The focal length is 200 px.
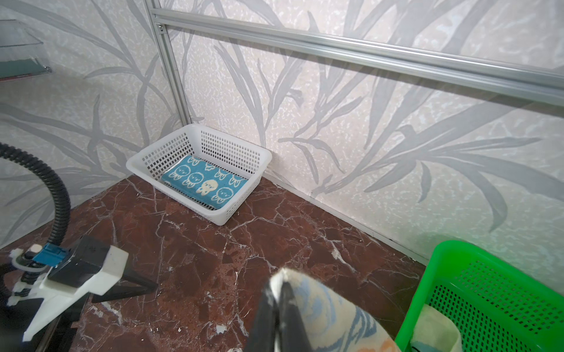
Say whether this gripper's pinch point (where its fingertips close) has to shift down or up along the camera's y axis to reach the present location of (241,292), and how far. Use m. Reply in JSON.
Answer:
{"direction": "down", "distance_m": 0.182}

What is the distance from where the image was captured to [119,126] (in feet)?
2.18

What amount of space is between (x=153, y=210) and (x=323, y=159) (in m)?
0.50

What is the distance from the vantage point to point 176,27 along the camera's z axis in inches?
23.93

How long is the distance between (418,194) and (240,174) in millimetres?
497

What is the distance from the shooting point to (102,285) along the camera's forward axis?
0.615 feet

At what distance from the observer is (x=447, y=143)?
364 mm

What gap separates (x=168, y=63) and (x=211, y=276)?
667 millimetres

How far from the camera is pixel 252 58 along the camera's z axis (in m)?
0.51

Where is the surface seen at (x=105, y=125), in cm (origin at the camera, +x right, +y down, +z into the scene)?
(-53.8, -15.4, 63.2)

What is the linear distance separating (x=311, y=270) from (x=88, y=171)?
745mm

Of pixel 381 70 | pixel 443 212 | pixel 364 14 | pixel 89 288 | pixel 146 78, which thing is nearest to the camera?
pixel 89 288

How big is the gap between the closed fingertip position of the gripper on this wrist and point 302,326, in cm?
3.0

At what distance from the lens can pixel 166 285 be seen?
1.428ft

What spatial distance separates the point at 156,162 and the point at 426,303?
0.78 metres

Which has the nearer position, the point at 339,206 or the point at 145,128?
the point at 339,206

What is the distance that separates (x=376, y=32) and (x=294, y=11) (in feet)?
0.55

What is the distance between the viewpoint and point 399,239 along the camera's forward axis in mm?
529

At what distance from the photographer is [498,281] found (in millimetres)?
384

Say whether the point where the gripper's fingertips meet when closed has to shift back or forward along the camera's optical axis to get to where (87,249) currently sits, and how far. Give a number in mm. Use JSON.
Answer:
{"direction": "forward", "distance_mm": 88}

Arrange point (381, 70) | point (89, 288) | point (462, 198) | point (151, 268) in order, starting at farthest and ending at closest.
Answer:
point (151, 268) → point (462, 198) → point (381, 70) → point (89, 288)

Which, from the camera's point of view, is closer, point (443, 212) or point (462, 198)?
point (462, 198)

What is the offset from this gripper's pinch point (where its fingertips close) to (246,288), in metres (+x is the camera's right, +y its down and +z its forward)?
(-0.061, 0.177, 0.339)

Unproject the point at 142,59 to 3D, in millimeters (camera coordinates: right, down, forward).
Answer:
(-429, -357, 642)

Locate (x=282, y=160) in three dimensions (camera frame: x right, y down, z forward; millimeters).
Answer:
(25, -49, 644)

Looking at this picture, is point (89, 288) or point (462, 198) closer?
point (89, 288)

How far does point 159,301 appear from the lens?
1.356ft
